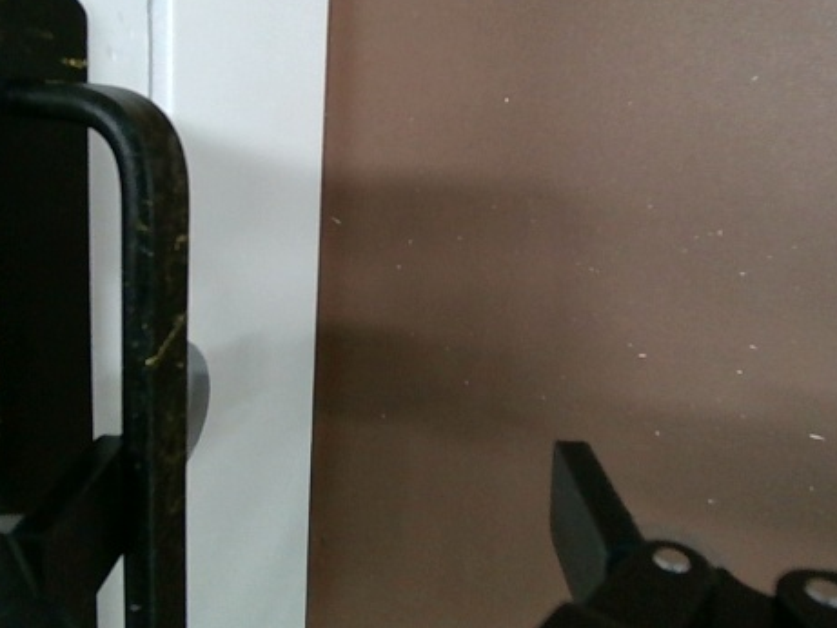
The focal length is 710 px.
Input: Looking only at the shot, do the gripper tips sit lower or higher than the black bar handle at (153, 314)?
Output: The gripper tips are lower in the shot.
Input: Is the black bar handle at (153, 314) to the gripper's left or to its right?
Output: Looks like left.
